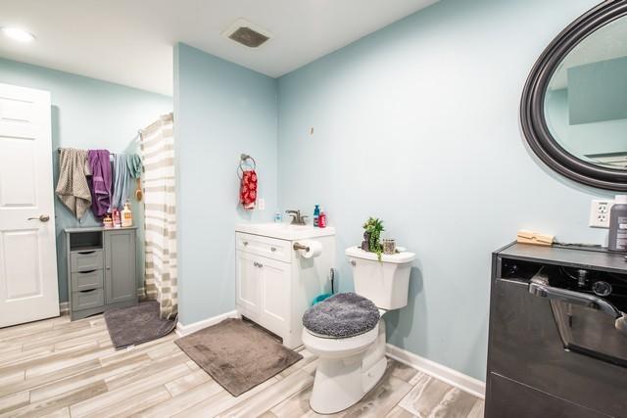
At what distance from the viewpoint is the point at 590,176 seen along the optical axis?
126 centimetres

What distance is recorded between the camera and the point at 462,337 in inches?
66.0

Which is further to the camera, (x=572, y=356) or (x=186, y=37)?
(x=186, y=37)

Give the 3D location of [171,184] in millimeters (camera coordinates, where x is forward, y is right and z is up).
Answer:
(2369, -1192, 206)

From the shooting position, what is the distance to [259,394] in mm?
1632

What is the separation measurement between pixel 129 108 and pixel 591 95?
12.6ft

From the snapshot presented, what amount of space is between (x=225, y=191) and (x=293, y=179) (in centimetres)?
64

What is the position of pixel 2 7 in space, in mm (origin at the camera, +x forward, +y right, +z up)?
(1785, -1974, 1281)

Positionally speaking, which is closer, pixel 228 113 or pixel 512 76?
pixel 512 76

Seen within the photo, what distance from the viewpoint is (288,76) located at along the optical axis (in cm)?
274

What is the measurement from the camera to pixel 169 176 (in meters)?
2.38

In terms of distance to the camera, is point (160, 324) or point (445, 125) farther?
point (160, 324)

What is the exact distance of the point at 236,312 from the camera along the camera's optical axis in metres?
2.63

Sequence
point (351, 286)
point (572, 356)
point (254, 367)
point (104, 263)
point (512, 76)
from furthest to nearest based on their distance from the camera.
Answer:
point (104, 263) → point (351, 286) → point (254, 367) → point (512, 76) → point (572, 356)

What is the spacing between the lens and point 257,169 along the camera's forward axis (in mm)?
2742

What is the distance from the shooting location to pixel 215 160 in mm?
2455

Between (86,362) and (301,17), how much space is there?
276cm

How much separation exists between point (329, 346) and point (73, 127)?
3.20m

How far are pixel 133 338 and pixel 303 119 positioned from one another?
2.30m

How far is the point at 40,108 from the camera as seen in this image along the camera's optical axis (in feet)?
8.12

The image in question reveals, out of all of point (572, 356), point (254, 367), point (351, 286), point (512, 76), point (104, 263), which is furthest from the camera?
point (104, 263)

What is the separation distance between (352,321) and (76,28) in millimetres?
2747

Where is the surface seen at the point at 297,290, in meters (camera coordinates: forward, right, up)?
(2.08, -0.12, -0.60)
